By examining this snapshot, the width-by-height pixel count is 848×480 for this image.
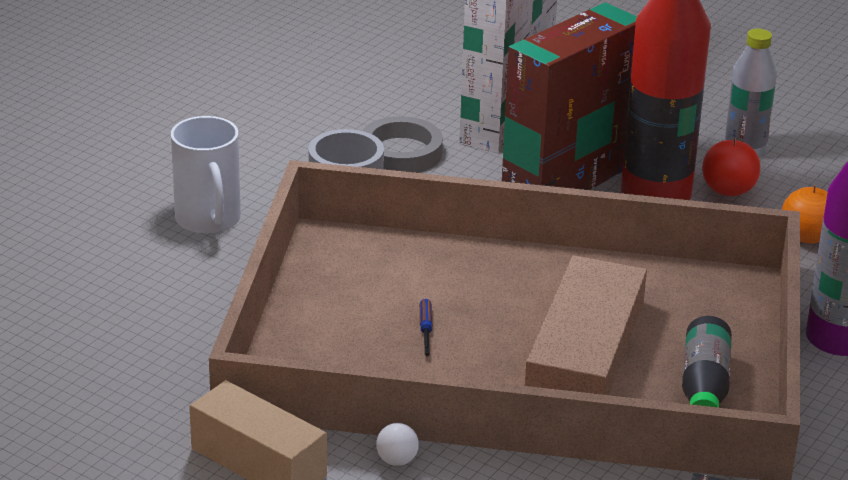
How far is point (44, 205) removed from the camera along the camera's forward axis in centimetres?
246.0

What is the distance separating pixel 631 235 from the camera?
2385mm

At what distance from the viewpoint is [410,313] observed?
228.5 centimetres

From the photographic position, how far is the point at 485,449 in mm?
2092

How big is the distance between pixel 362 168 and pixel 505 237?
0.616 ft

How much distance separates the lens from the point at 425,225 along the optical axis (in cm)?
242.2

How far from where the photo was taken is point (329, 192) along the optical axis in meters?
2.417

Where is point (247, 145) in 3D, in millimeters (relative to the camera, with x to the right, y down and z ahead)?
(-224, -120, 2589)

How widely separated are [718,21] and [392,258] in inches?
30.57

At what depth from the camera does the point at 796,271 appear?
224.5 cm

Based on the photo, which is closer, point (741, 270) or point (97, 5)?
point (741, 270)

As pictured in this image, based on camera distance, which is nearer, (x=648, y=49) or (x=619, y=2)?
(x=648, y=49)

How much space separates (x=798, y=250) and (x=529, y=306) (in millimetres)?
307

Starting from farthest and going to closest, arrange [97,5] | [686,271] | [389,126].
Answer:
[97,5] → [389,126] → [686,271]

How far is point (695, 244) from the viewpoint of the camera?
2.378 meters

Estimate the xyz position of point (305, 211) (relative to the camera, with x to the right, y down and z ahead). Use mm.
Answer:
(-142, -34, 2437)

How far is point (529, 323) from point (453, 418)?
0.759 ft
